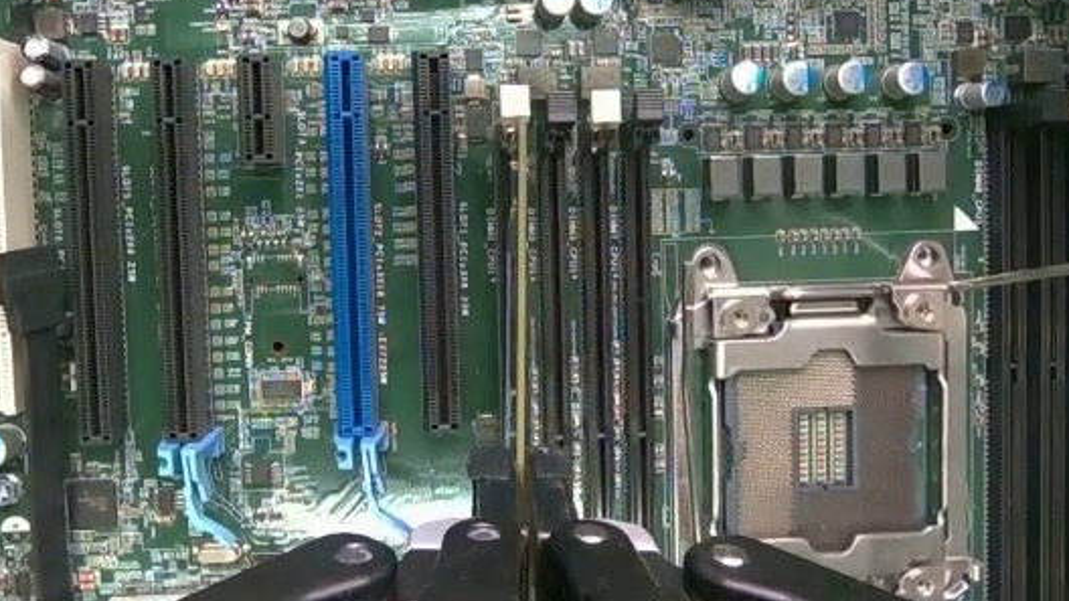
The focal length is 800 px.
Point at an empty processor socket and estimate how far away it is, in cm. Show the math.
Location: (820, 425)
Edges: (672, 429), (965, 424)
Apparent span = √((965 - 672)² + (429 - 424)²) = 293 px
Real span ≈ 7.6 cm
Depth = focal length · real span / apparent span = 800 · 7.6 / 293 = 20.8 cm
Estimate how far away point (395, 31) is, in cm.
19.4
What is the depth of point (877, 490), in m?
0.20
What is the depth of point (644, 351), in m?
0.20
